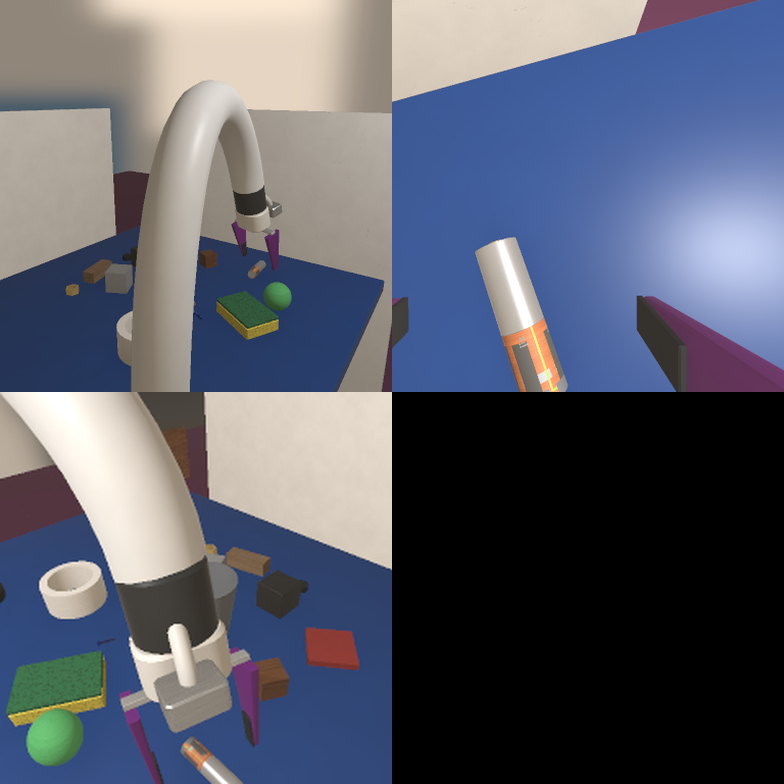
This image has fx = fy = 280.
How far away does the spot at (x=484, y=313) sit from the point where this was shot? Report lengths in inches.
~5.4 inches.
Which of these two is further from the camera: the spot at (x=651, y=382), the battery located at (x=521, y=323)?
The spot at (x=651, y=382).
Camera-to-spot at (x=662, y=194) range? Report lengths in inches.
~6.4 inches.
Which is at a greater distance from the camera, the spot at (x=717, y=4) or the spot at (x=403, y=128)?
The spot at (x=717, y=4).
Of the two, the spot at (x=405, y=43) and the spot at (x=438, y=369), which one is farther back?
The spot at (x=405, y=43).
